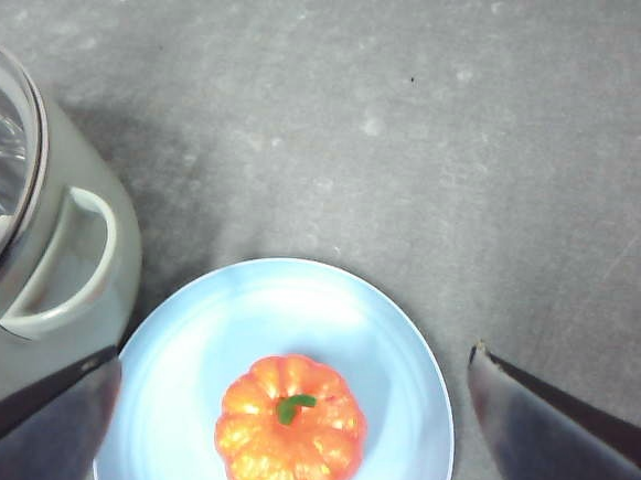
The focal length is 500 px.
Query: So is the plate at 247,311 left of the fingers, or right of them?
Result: left
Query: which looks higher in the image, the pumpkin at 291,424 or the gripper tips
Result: the gripper tips
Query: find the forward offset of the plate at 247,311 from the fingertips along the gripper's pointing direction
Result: 0.175 meters
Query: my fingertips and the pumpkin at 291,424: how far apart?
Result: 0.122 meters
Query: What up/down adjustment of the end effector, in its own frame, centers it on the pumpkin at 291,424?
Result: 0.089 meters down
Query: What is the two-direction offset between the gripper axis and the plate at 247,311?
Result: 0.031 meters left, 0.074 meters down
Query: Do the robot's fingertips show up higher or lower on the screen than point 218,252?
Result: lower
